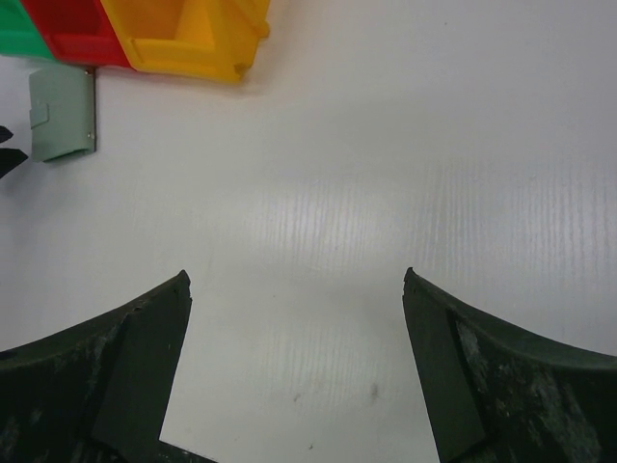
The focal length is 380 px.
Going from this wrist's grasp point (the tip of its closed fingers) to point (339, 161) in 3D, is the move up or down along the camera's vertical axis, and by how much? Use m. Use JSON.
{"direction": "up", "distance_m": 0.075}

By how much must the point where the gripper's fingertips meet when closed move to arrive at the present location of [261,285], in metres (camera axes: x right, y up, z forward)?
(-0.034, -0.022, 0.161)

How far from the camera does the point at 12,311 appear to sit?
43.8cm

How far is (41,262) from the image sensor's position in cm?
42.5

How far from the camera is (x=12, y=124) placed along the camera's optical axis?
474 millimetres

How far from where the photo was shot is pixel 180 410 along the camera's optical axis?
1.083ft

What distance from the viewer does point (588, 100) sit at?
0.232 meters

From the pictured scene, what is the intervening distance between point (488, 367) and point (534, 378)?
0.017m

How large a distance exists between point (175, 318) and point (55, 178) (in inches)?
15.65

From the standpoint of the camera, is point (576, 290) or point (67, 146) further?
point (67, 146)

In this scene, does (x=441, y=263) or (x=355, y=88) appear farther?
(x=355, y=88)

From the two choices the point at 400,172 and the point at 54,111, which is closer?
the point at 400,172

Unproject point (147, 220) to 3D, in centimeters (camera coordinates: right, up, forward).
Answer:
(-16.0, 1.3, 36.7)

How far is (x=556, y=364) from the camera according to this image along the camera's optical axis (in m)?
0.062

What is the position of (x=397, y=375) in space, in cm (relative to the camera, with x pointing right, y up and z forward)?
(6.0, -9.8, 26.1)

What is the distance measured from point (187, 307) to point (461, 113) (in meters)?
0.221

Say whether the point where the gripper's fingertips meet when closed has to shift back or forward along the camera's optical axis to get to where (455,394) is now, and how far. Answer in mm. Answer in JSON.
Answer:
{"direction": "back", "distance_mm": 53}

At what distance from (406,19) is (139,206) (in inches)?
11.47

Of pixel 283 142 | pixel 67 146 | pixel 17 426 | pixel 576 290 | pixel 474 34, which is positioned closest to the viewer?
pixel 17 426

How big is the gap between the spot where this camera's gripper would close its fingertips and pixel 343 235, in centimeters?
14.2

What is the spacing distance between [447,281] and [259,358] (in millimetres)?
158

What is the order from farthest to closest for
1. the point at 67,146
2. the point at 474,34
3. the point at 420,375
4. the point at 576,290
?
1. the point at 67,146
2. the point at 474,34
3. the point at 576,290
4. the point at 420,375

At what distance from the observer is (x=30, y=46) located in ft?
1.337

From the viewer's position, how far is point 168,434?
1.093 ft

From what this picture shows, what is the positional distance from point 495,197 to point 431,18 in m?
0.141

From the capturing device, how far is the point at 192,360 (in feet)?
1.083

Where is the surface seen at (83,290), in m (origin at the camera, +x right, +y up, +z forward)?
(-0.239, -0.060, 0.393)
